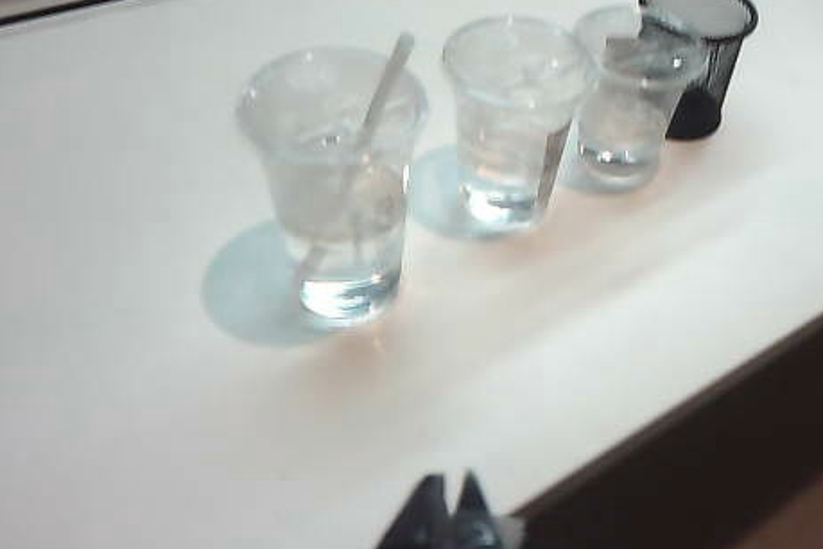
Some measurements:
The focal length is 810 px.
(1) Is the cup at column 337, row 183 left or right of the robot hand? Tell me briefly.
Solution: With the gripper as reference, the cup at column 337, row 183 sits to the left.
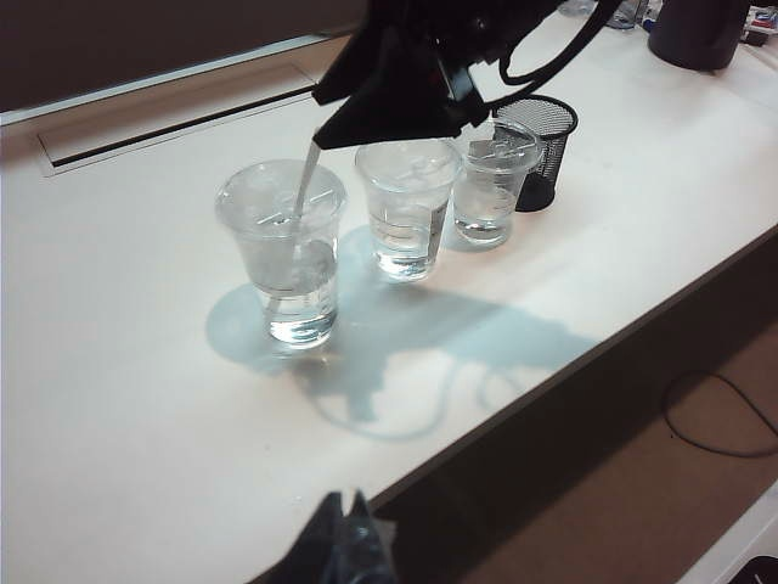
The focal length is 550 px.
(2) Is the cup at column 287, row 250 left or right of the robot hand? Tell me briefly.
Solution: With the gripper as reference, the cup at column 287, row 250 sits to the left.
